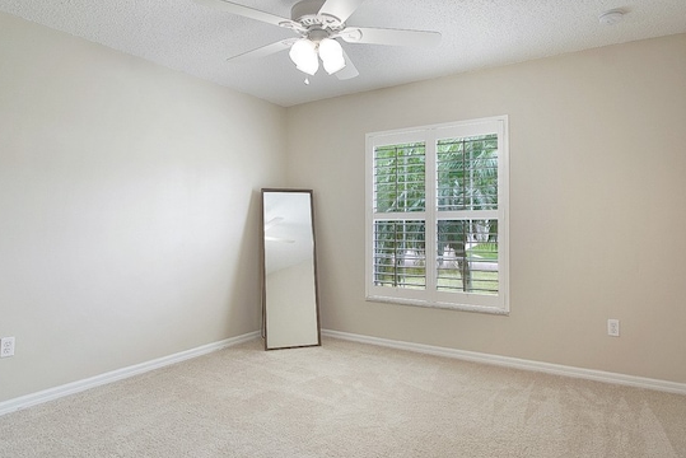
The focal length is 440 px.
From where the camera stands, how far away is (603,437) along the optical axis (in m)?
2.29

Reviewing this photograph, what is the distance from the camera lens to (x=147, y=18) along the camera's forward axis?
2.79 m

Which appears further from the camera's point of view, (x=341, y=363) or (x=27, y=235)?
(x=341, y=363)

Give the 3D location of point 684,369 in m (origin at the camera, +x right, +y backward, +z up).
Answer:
(2.26, -2.82, -0.93)

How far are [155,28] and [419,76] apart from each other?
2.12m

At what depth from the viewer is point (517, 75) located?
342 centimetres

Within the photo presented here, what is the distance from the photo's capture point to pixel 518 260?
3.43m

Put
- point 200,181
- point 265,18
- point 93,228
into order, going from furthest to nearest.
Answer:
point 200,181 → point 93,228 → point 265,18

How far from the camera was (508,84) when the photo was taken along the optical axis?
3456 millimetres

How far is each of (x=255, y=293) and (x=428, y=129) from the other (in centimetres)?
237

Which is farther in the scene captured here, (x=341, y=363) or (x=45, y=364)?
(x=341, y=363)

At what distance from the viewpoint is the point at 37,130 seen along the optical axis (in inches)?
113

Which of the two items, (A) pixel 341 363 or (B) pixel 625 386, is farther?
(A) pixel 341 363

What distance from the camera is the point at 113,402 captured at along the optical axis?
2.89 m

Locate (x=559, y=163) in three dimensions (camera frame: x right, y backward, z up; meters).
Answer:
(1.66, -3.25, 0.50)

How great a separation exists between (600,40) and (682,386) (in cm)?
241

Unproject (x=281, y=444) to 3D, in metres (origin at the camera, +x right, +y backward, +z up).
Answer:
(-0.31, -2.31, -1.12)

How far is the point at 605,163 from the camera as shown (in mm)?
3063

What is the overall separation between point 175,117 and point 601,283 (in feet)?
11.9

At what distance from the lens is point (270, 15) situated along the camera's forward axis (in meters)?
2.13

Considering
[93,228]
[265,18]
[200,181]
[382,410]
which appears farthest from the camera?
[200,181]

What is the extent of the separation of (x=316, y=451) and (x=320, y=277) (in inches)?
95.1

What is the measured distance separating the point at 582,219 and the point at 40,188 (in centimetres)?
376
